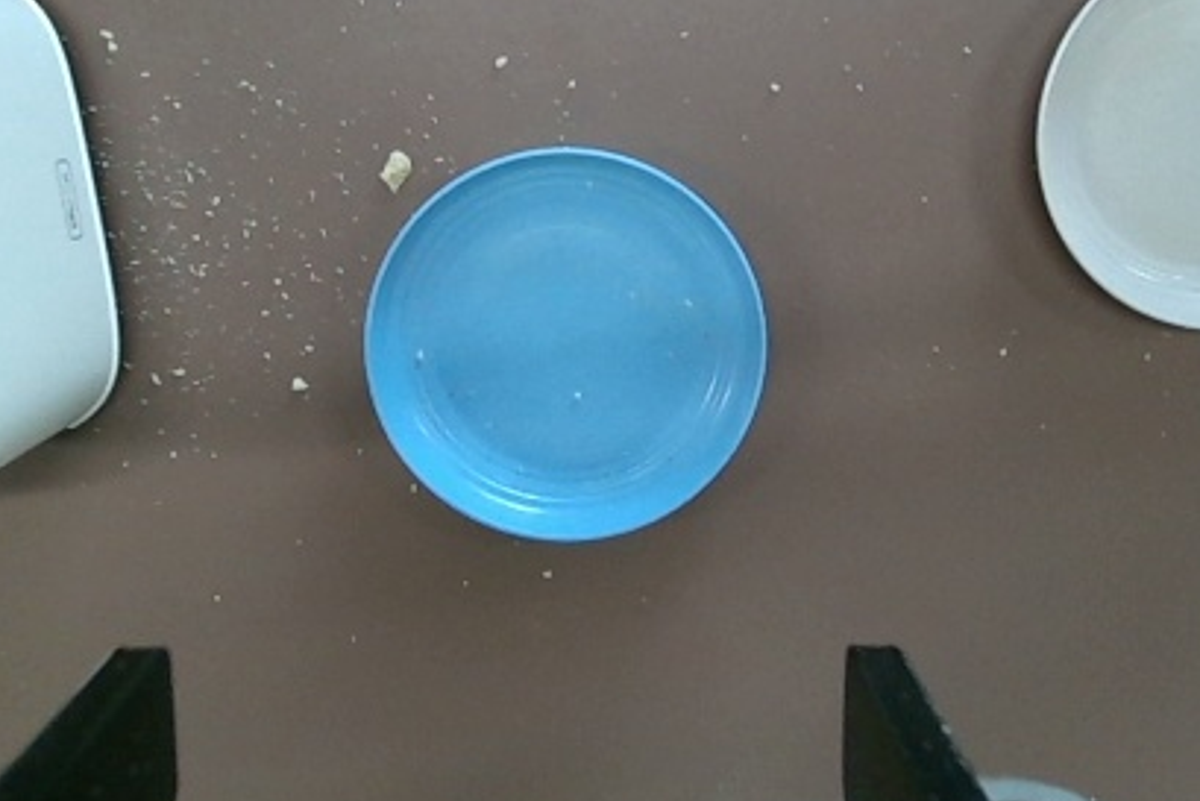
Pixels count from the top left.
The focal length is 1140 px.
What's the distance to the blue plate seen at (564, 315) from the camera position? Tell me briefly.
Approximately 57.7 centimetres.
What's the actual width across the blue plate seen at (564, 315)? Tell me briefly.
Something like 19.6 centimetres.
